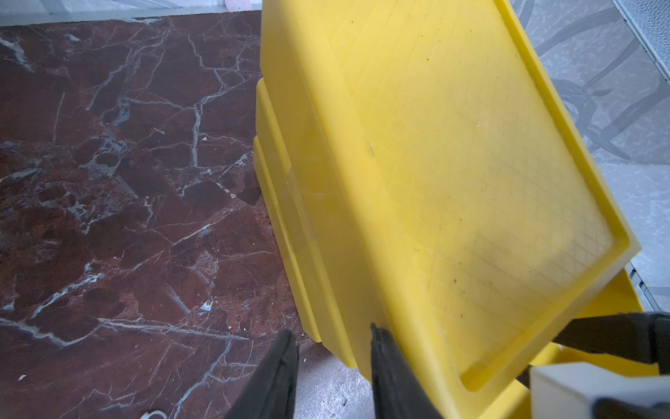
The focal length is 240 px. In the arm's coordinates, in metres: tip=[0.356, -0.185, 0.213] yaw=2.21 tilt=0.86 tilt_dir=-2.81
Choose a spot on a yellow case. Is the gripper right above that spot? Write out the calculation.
Yellow case: pixel (434, 144)
Where the gripper would land: (276, 312)
Offset right in the picture ≈ 0.046 m
Offset up in the picture ≈ 0.083 m
Picture right, in the arm's axes = (cos(yaw), sin(yaw)) = (cos(2.21), sin(2.21)) = (-0.597, 0.803)
Picture up, in the arm's axes = (-sin(yaw), cos(yaw)) = (-0.803, -0.597)
Move = offset right · picture right + offset up · picture up = 0.046 · (-0.597, 0.803) + 0.083 · (-0.803, -0.597) = (-0.094, -0.013) m
New position = tip + move = (0.356, -0.185) + (-0.094, -0.013) = (0.262, -0.198) m
Length of the move = √((-0.094)² + (-0.013)²) = 0.095 m
Lined up (within 0.02 m)? 0.095 ≥ 0.02, so no
